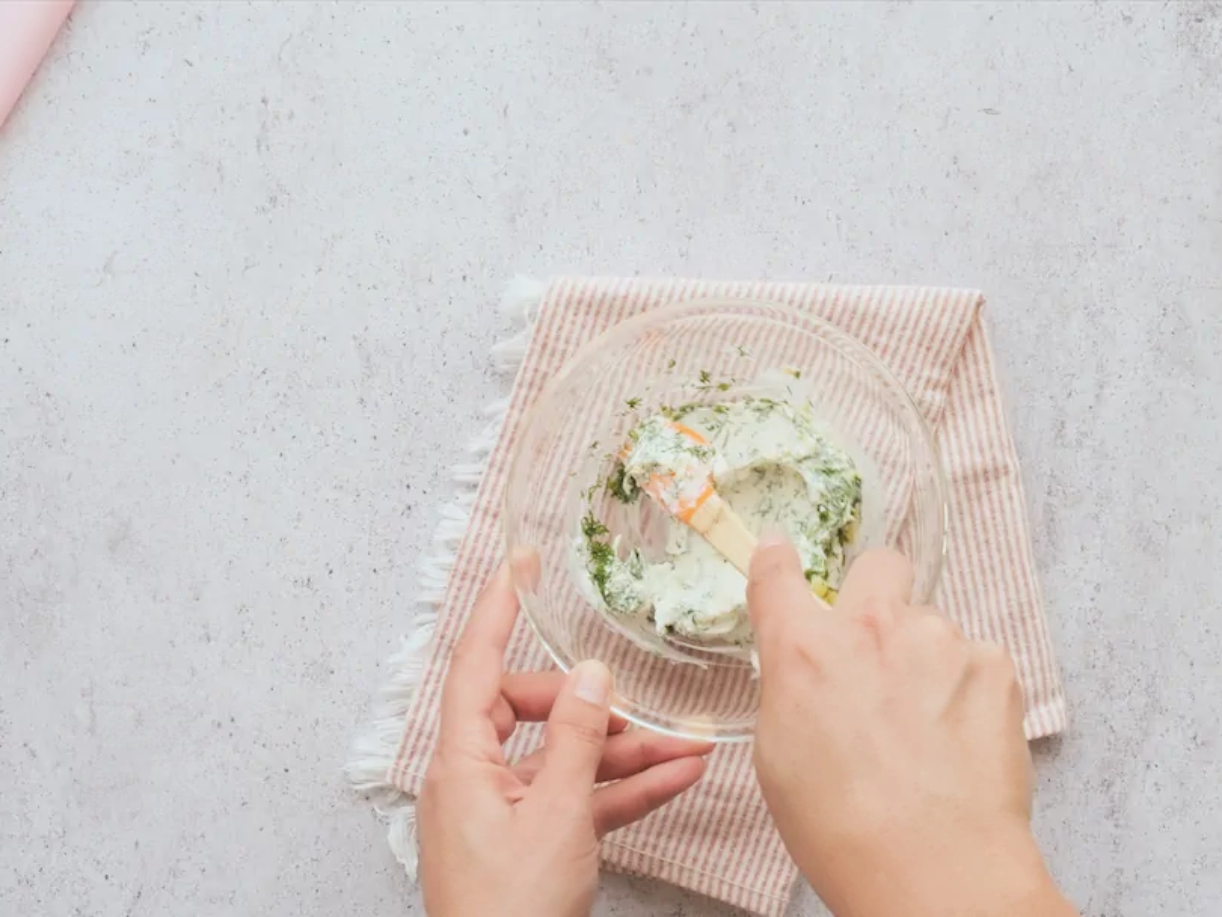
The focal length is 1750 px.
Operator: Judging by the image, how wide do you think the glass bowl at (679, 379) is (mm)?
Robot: Approximately 176 mm.
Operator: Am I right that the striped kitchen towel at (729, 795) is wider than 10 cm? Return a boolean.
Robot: true
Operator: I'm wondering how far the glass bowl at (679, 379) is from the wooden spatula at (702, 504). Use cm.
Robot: ~8.6 cm
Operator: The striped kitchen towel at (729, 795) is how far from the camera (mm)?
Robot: I'd estimate 745 mm.
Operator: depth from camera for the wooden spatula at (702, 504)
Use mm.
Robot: I'd estimate 658 mm.
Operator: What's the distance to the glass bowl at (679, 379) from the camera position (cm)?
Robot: Roughly 72.6 cm.
